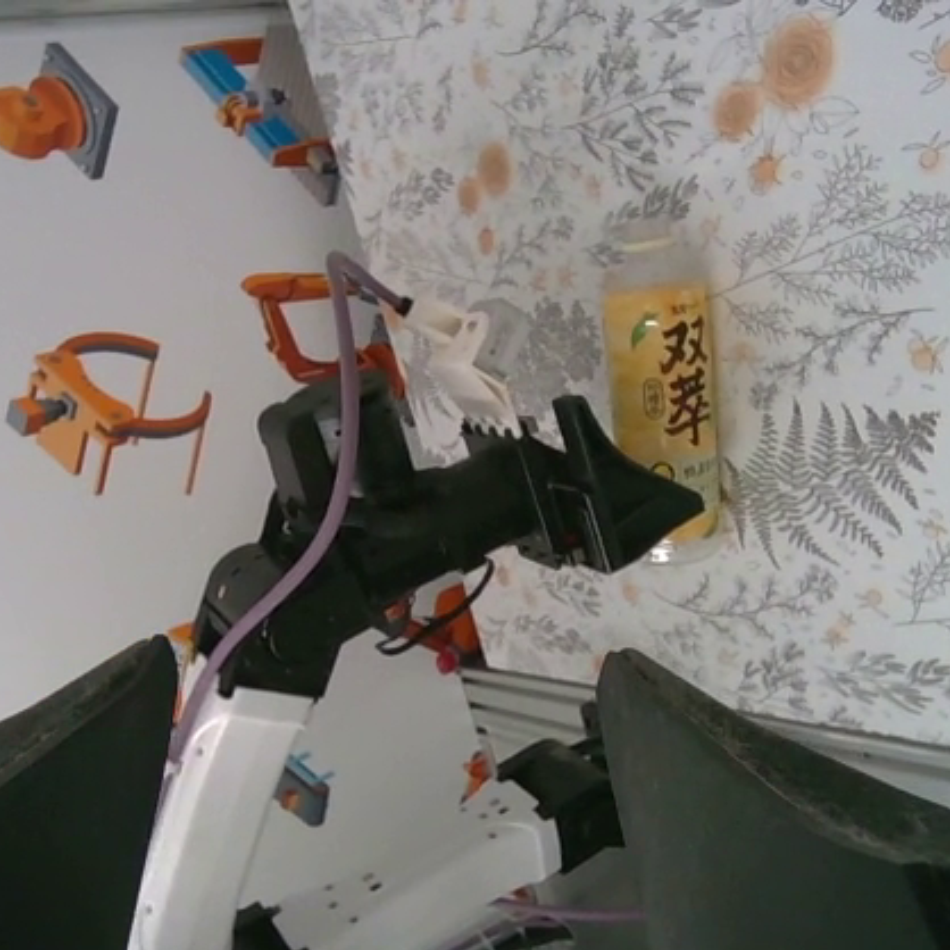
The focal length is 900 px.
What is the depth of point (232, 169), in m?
0.90
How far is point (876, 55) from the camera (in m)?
0.42
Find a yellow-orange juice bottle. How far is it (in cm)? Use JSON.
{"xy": [655, 301], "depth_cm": 51.7}
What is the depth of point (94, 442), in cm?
82.6
